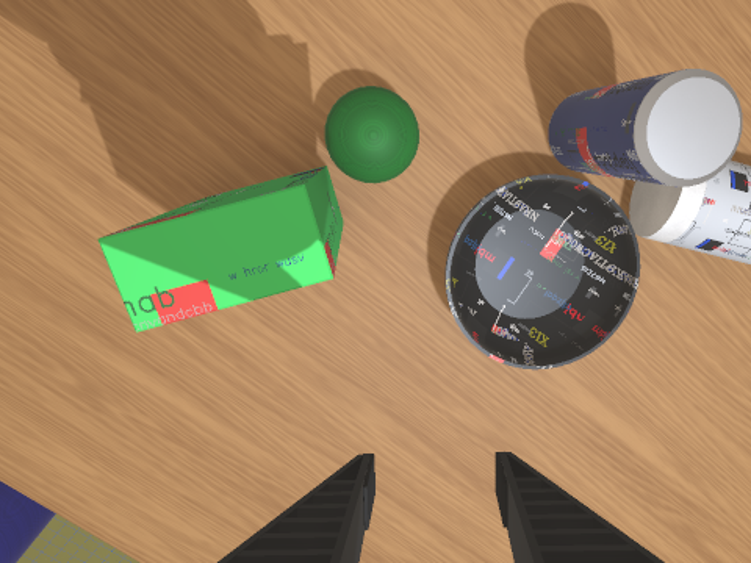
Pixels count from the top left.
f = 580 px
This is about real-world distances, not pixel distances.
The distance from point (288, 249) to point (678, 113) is 18.2 cm.
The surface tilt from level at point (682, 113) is 0 degrees.
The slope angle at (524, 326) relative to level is 31 degrees.
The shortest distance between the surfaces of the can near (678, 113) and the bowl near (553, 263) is 0.6 cm.
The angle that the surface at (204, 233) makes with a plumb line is 90 degrees.
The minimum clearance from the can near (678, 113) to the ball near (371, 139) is 8.9 cm.
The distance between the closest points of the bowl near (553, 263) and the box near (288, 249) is 6.7 cm.
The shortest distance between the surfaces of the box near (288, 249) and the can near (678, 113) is 14.6 cm.
